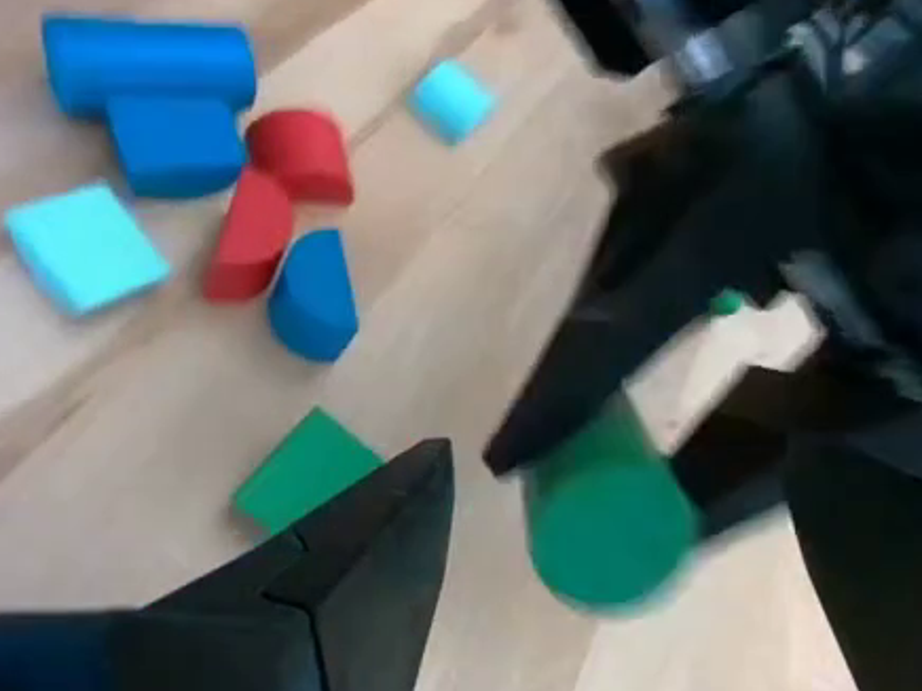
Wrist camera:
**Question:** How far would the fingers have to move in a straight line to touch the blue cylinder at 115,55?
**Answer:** Around 219 millimeters to the blue cylinder at 115,55.

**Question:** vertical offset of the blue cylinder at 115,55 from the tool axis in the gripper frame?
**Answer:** Go 65 millimeters up.

